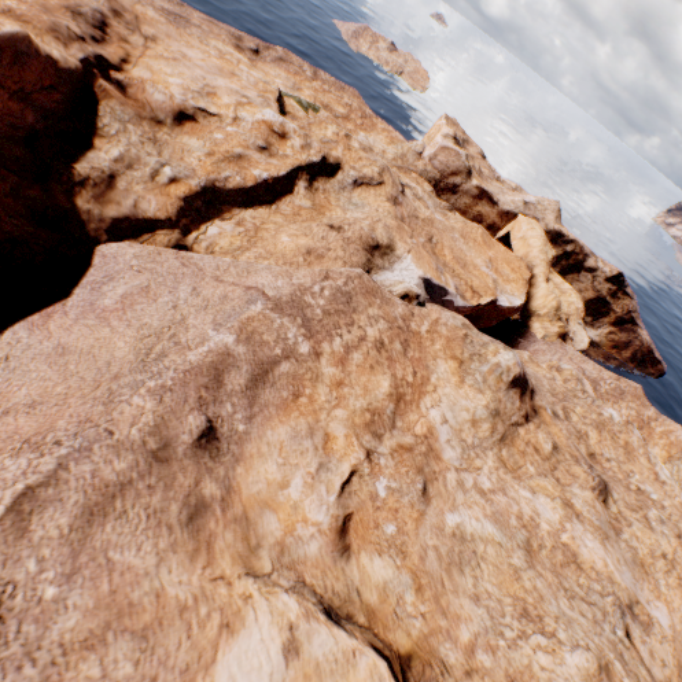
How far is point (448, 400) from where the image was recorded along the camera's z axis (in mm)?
24619

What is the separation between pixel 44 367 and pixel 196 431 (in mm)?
6335

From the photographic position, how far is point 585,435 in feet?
101

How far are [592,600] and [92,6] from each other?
149 ft

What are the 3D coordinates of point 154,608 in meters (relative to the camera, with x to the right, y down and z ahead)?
(-4.84, 7.03, 12.13)

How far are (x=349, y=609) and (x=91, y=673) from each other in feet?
25.0

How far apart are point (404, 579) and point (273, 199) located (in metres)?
25.5

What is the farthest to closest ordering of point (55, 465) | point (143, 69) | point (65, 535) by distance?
1. point (143, 69)
2. point (55, 465)
3. point (65, 535)

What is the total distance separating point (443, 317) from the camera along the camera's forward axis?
28.6 m

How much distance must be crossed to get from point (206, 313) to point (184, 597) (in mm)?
11247

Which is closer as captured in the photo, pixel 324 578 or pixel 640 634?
pixel 324 578

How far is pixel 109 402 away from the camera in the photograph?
1583 cm

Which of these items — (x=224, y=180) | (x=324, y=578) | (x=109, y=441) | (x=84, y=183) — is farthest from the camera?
(x=224, y=180)

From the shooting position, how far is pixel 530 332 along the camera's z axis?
47.1m

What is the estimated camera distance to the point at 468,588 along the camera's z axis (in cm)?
1775

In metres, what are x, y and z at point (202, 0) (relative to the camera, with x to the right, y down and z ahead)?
(-23.35, -58.32, 76.83)

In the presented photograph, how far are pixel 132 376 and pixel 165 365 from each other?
1.17 metres

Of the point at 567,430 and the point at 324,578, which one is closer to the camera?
the point at 324,578

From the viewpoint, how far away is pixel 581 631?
663 inches

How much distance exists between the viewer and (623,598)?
787 inches

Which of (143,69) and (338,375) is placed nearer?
(338,375)

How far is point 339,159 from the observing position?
1482 inches

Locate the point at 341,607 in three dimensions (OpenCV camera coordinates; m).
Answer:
(0.06, 9.08, 15.18)
